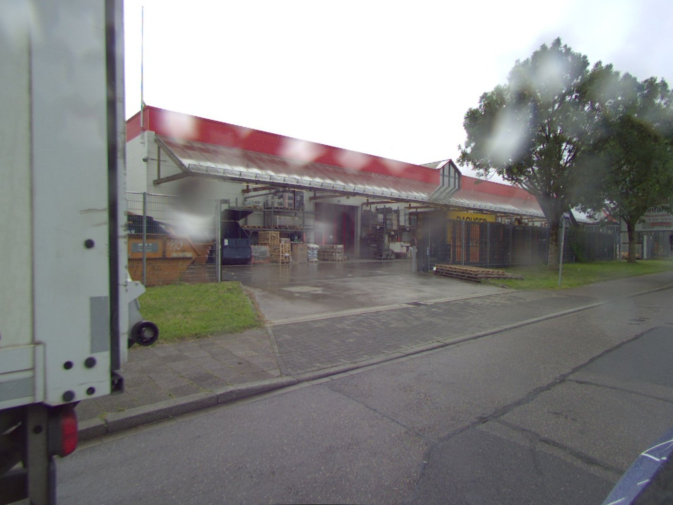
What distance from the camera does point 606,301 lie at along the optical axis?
40.1 feet

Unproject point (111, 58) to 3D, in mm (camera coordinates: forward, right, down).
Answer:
(1227, -679, -564)

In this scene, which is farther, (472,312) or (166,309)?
(472,312)

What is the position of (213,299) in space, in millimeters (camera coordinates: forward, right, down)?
(8893, -2657, 974)

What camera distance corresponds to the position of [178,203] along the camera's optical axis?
25.4 m

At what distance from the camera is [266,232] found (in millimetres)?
26656

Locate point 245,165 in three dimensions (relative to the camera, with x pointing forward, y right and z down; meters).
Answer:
(28.61, -6.32, -5.83)

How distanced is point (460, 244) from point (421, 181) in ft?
59.4

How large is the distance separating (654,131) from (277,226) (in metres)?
21.8

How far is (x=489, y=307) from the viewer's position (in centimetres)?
1033

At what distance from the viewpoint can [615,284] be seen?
17.1m

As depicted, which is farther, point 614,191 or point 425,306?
point 614,191

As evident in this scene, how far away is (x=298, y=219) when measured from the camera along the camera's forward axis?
31668 mm

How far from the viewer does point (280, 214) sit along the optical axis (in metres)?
30.7

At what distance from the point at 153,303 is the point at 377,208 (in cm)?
3070

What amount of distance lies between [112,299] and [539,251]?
26.2 meters

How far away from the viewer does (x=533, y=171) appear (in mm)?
21066

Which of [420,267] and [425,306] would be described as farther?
[420,267]

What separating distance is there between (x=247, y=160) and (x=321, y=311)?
63.6ft

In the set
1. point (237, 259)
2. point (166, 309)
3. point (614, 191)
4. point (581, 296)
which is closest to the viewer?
point (166, 309)

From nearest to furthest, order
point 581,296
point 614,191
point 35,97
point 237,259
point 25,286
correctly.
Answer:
point 35,97
point 25,286
point 581,296
point 614,191
point 237,259

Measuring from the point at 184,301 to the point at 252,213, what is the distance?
69.1 feet

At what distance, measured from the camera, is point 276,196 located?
2865cm
